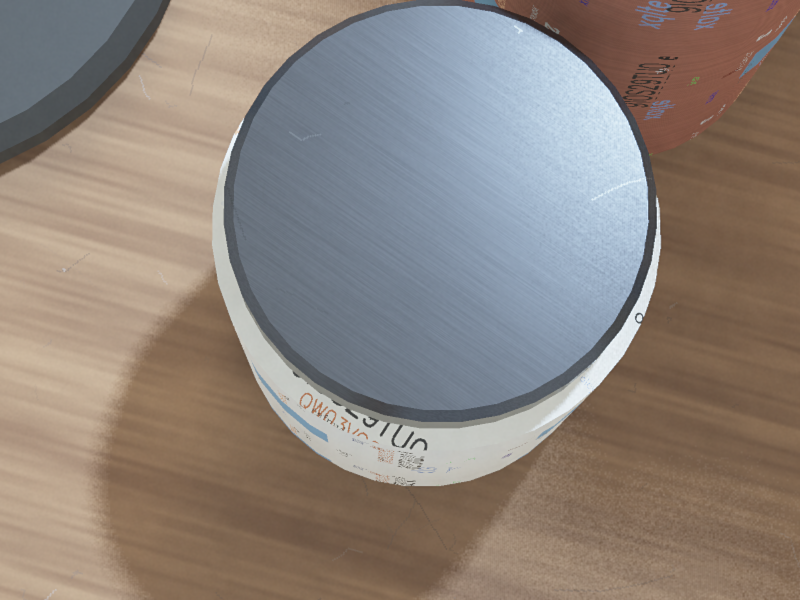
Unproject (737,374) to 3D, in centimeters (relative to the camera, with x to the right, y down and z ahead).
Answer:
(8.4, 1.9, 45.4)

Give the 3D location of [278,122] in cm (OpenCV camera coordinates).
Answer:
(-2.3, -3.3, 34.4)

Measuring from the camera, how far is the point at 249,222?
1.116ft

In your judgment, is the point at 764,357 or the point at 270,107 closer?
the point at 270,107

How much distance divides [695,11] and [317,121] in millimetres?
75

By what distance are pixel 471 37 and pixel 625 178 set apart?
4.0 cm

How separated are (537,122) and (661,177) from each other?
125mm

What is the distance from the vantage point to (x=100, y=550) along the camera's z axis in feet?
1.453

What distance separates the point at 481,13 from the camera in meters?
0.348

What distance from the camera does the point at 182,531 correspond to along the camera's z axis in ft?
1.457

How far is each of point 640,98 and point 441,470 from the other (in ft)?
0.306

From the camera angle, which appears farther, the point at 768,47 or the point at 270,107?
the point at 768,47

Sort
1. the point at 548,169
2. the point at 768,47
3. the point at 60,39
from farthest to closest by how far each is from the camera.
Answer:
the point at 60,39, the point at 768,47, the point at 548,169

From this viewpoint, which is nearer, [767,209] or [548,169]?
[548,169]

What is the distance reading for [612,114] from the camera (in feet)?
1.133

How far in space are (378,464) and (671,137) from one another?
114 millimetres

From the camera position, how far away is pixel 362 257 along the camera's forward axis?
33.9 cm

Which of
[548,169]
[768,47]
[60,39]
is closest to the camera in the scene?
[548,169]

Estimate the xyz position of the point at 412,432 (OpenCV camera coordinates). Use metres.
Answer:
(0.002, 0.026, 0.351)

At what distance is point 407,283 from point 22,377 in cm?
14.8

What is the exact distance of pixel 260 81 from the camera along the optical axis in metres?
0.465

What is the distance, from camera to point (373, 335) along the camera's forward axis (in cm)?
33.7

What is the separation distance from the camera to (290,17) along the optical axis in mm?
468
